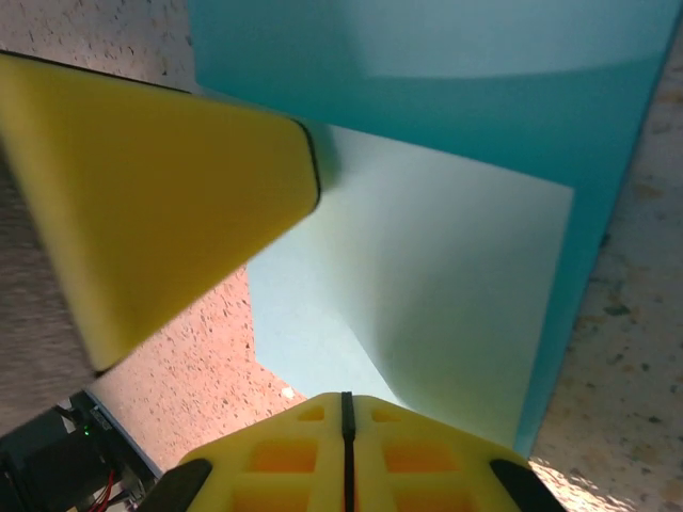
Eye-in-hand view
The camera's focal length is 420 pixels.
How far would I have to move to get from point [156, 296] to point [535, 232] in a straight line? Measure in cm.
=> About 5.9 cm.
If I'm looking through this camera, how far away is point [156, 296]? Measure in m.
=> About 0.050 m.
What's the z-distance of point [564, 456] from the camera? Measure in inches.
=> About 3.2 in.
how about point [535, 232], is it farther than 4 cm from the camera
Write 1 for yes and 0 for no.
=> 1
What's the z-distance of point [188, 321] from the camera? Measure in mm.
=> About 186 mm.
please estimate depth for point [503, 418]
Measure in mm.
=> About 87 mm.
